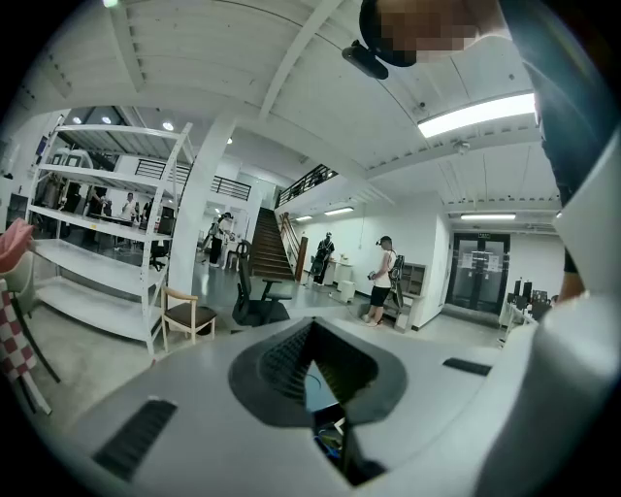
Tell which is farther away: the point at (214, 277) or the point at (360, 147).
point at (214, 277)
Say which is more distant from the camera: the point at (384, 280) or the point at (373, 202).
point at (373, 202)
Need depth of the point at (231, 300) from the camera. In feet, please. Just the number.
5.7
